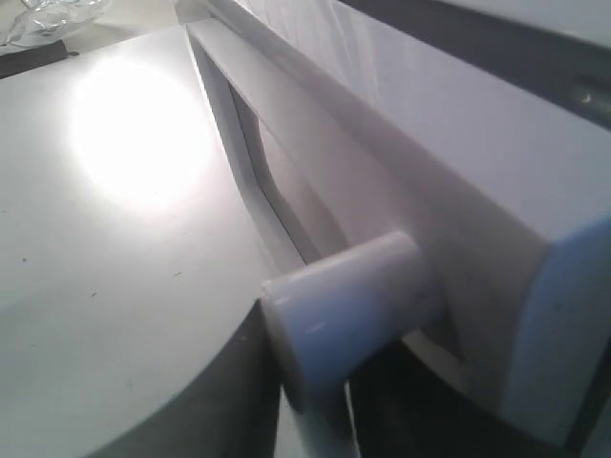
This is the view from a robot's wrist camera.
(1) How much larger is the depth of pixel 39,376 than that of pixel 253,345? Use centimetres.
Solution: Roughly 26.1 cm farther from the camera.
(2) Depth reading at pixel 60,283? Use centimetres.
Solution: It's roughly 41.4 cm from the lens.
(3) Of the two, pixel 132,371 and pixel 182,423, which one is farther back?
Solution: Probably pixel 132,371.
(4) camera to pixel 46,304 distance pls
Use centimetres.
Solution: The camera is 39.8 cm from pixel 46,304.
